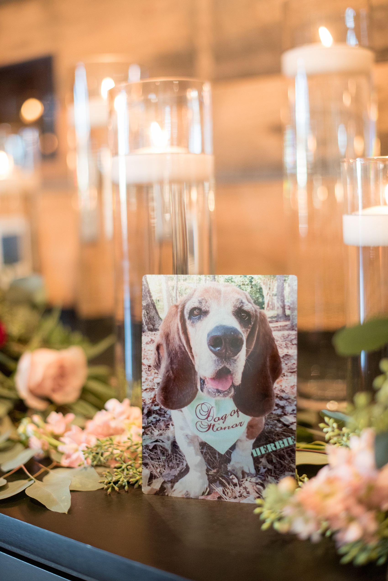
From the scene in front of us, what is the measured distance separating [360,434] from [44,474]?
0.25 metres

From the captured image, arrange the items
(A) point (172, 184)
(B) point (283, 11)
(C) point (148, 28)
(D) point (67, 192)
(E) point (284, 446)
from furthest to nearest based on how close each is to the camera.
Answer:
(D) point (67, 192) → (C) point (148, 28) → (B) point (283, 11) → (A) point (172, 184) → (E) point (284, 446)

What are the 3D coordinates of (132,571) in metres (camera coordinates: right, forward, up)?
(-0.03, 0.30, -0.16)

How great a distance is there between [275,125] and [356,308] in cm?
45

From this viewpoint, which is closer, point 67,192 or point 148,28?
point 148,28

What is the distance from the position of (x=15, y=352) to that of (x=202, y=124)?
1.25 ft

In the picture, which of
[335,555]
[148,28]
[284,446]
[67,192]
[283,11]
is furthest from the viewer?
[67,192]

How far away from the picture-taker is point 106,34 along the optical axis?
3.03 ft

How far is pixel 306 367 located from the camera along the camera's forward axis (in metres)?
0.56

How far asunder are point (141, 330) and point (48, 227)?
0.72m

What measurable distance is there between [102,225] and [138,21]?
383mm

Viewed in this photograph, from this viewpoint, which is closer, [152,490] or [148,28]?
[152,490]

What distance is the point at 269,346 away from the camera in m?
0.37

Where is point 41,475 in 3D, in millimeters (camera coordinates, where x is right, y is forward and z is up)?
(-122, 419, -148)

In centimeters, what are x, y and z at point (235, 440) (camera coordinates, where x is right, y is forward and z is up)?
(3, 37, -11)

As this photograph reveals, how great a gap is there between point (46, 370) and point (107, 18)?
26.7 inches

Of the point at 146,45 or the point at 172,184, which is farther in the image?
the point at 146,45

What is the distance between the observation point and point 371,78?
0.53 metres

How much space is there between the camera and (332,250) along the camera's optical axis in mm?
549

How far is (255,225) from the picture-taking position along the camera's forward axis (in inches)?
31.9

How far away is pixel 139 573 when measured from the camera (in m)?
0.30

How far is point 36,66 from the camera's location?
106 cm

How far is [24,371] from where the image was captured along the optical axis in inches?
21.1
